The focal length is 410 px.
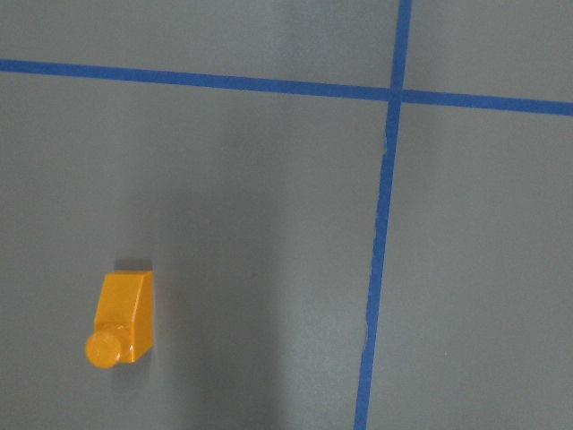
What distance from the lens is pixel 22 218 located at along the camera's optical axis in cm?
34.3

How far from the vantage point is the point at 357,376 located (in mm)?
338

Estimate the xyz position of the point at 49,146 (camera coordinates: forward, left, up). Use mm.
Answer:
(339, 195, 55)

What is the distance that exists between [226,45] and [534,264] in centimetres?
30.0

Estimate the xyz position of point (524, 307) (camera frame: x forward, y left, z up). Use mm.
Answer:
(329, -188, -75)

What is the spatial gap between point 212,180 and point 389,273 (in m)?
0.161

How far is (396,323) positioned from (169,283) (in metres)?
0.187

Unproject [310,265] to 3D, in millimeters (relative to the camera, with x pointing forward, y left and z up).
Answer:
(335, -18, -42)

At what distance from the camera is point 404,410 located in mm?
338

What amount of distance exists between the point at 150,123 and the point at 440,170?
234 millimetres

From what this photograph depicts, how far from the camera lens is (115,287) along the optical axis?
320mm

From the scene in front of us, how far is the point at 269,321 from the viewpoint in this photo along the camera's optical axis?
1.112ft

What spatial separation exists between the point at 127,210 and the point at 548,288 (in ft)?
1.128

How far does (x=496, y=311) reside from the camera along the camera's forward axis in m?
0.330

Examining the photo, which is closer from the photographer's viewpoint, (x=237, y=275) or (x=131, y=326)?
(x=131, y=326)

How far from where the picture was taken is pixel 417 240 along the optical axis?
0.330 m

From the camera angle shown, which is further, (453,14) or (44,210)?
(44,210)

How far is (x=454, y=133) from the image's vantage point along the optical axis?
0.325 metres

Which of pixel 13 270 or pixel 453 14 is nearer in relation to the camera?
pixel 453 14

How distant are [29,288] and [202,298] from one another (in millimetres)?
146

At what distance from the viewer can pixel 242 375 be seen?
342mm
